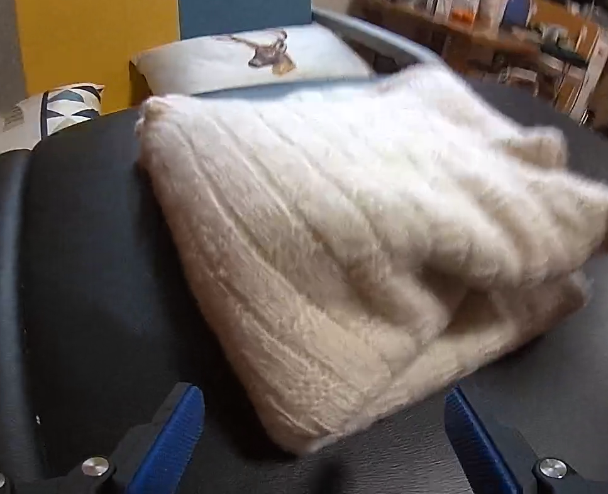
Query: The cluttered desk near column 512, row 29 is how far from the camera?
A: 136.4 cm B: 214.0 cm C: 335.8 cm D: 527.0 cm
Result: A: 136.4 cm
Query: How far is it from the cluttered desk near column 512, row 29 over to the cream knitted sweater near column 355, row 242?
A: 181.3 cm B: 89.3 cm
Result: A: 181.3 cm
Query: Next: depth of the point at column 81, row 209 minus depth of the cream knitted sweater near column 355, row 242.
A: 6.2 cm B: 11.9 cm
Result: B: 11.9 cm
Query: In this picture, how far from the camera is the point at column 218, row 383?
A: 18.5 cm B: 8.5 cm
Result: A: 18.5 cm
